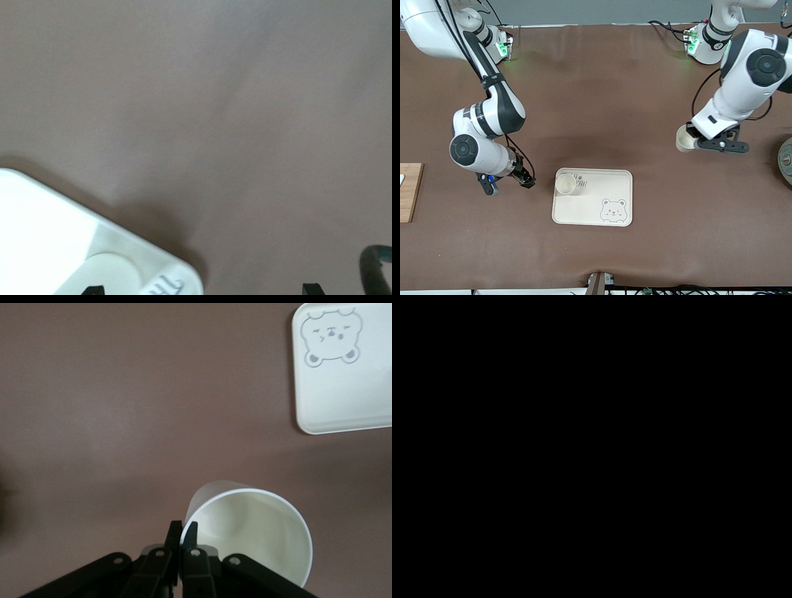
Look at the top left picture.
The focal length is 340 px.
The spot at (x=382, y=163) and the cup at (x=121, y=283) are 24.3 centimeters apart.
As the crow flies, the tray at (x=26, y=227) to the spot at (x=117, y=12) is 19.7 centimeters.
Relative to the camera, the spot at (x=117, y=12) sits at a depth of 25.8 centimeters.
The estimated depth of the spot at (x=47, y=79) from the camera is 27.2 centimeters.
